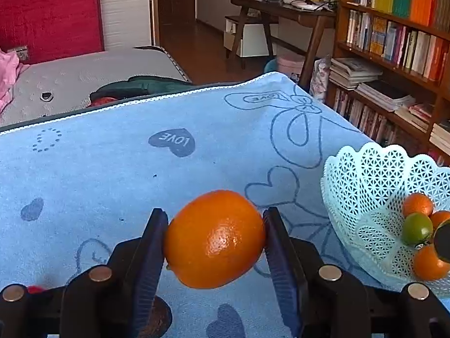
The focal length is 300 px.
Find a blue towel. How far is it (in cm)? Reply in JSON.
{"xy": [37, 203], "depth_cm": 30.9}
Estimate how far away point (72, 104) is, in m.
1.317
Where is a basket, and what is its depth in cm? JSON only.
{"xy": [366, 186], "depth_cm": 31.7}
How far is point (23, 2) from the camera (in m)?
2.257
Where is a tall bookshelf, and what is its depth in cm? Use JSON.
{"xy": [442, 97], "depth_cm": 107.0}
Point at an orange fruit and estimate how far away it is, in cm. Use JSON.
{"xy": [213, 241], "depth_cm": 9.9}
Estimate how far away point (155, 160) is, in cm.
39.2
